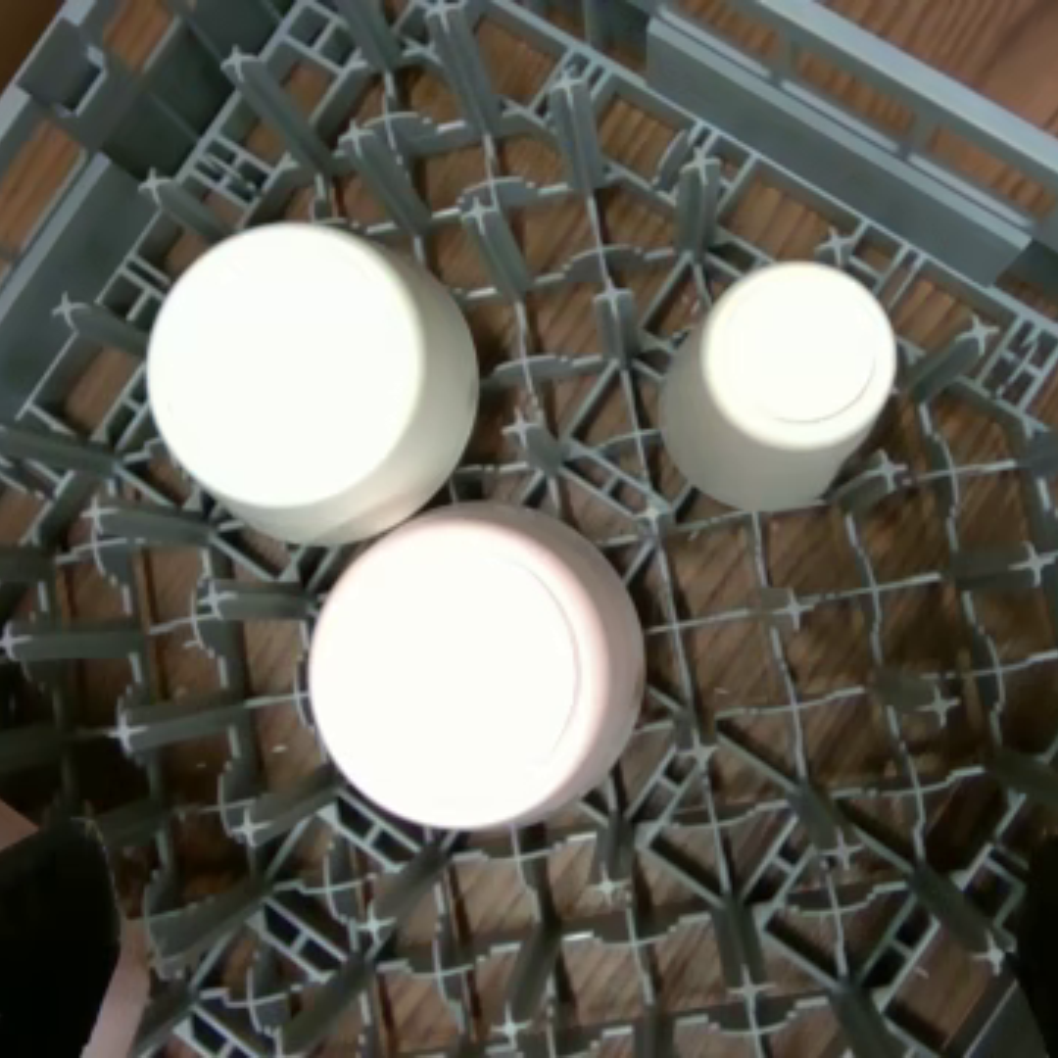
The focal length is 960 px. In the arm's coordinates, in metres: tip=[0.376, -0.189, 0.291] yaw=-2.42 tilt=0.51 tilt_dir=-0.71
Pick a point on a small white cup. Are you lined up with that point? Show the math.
Small white cup: pixel (789, 383)
Going straight down, the gripper lands at: (619, 687)
Gap right in the picture ≈ 0.051 m
Gap up in the picture ≈ 0.091 m
Picture right, in the arm's axes = (cos(yaw), sin(yaw)) = (cos(-2.42), sin(-2.42)) = (-0.751, -0.661)
Picture up, in the arm's axes = (-sin(yaw), cos(yaw)) = (0.661, -0.751)
Move = gap right × picture right + gap up × picture up = 0.051 × (-0.751, -0.661) + 0.091 × (0.661, -0.751) = (0.022, -0.102) m
New position = tip + move = (0.376, -0.189) + (0.022, -0.102) = (0.398, -0.291) m
Distance to move = √(0.022² + (-0.102)²) = 0.104 m
Lined up (within 0.02 m)? 0.104 ≥ 0.02, so no
